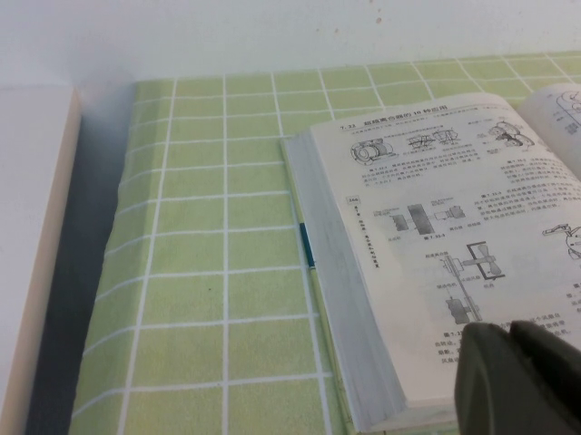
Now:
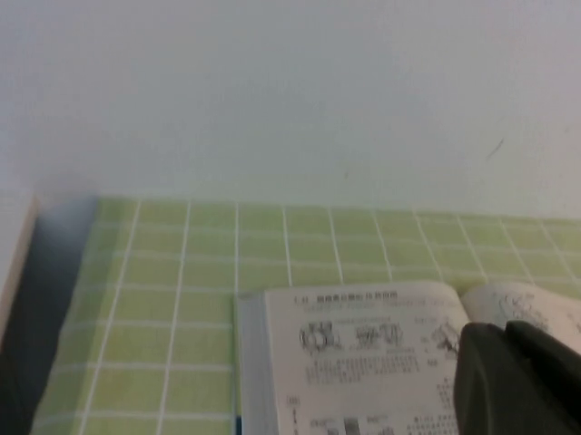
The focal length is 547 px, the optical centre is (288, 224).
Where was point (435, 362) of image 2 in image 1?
[495, 150]
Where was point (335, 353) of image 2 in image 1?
[390, 160]
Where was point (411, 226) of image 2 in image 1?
[453, 67]
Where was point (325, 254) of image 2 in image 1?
[367, 99]
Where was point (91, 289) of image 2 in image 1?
[141, 149]
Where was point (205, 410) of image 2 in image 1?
[268, 222]
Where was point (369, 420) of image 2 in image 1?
[433, 203]
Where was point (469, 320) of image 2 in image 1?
[527, 123]
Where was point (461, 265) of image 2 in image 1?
[511, 90]
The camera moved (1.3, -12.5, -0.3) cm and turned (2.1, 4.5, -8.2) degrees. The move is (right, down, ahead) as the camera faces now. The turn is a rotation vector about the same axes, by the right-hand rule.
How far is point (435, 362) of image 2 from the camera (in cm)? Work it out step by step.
Match in image 1: (495, 150)
Lens distortion: small
Without the rotation = (495, 150) rotated by (-2.1, -4.5, 8.2) degrees = (453, 198)
Shift in y = 198 - 362 = -164 px
Pixels from centre = 198 - 224 = -26 px
Depth = (focal length * move down - pixels from centre * move ahead) / shift = (547 * (-12.5) - (-26) * (-0.3)) / (-164) = (-6837.5 - 7.8) / (-164) = -6845.3 / (-164) = 41.7 cm
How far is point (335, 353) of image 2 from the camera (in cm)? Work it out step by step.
Match in image 1: (390, 160)
Lens distortion: small
Without the rotation = (390, 160) rotated by (-2.1, -4.5, 8.2) degrees = (352, 193)
Shift in y = 193 - 353 = -160 px
Pixels from centre = 193 - 224 = -31 px
Depth = (focal length * move down - pixels from centre * move ahead) / shift = (547 * (-12.5) - (-31) * (-0.3)) / (-160) = (-6837.5 - 9.3) / (-160) = -6846.8 / (-160) = 42.8 cm
